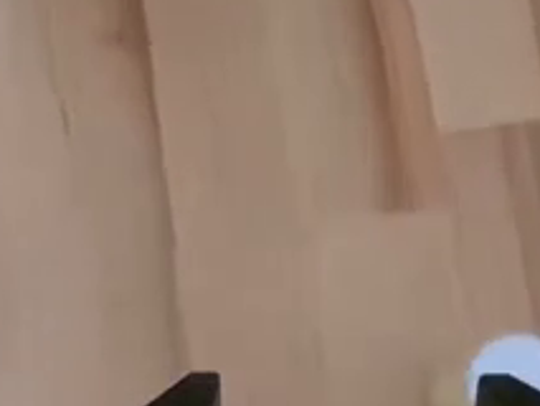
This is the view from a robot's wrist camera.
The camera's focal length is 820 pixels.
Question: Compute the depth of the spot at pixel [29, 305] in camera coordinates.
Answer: About 27.1 centimeters from the camera.

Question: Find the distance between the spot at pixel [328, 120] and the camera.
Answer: 28.9 centimeters, roughly.

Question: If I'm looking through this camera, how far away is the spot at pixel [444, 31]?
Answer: Close to 29.8 centimeters.

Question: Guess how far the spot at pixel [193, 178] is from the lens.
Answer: Depth: 28.3 centimeters.

